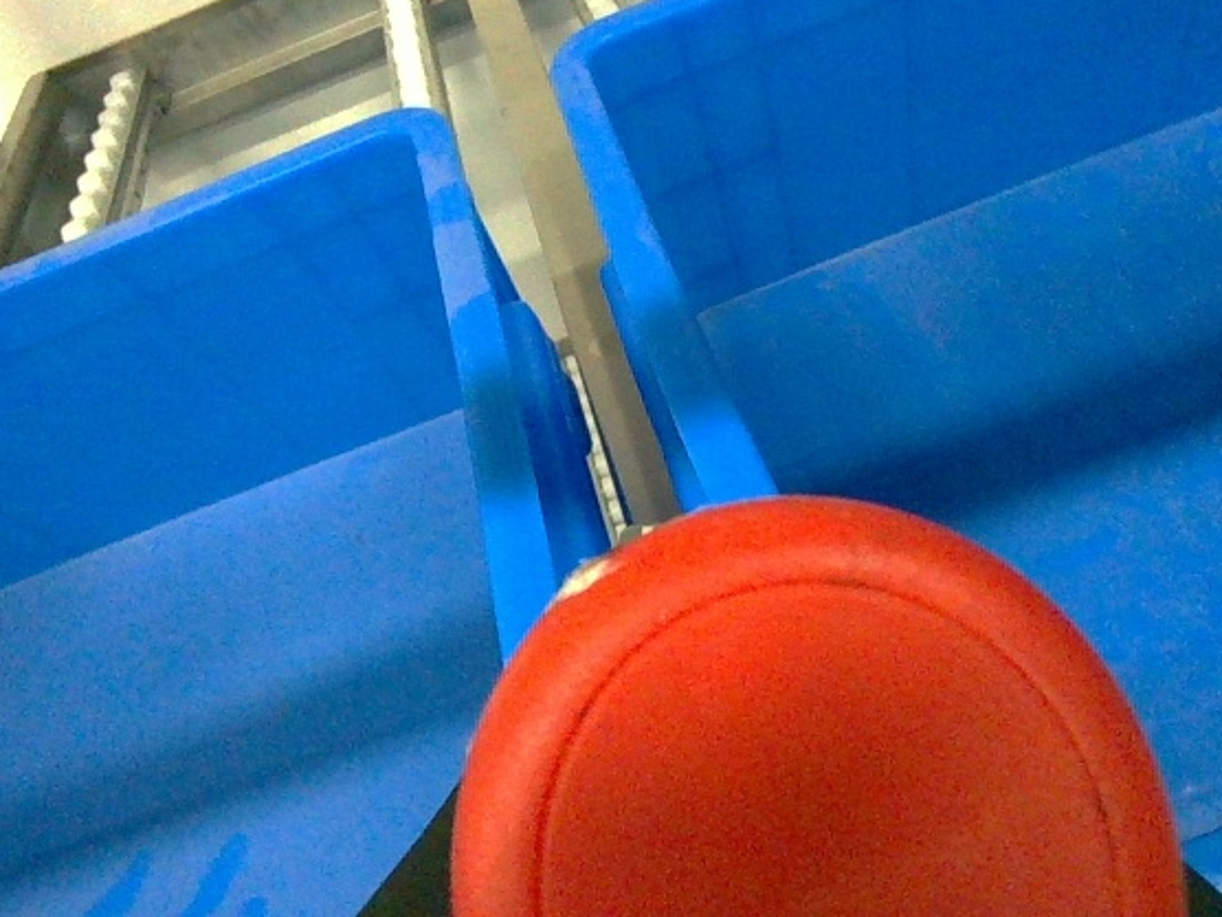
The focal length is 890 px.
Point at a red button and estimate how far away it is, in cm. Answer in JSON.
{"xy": [823, 731], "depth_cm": 6.6}
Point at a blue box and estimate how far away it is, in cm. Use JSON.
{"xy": [987, 192], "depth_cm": 44.1}
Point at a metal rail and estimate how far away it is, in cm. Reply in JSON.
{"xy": [550, 216], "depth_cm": 49.6}
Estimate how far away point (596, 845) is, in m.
0.07
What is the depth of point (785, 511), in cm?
7.3
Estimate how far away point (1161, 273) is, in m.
0.40
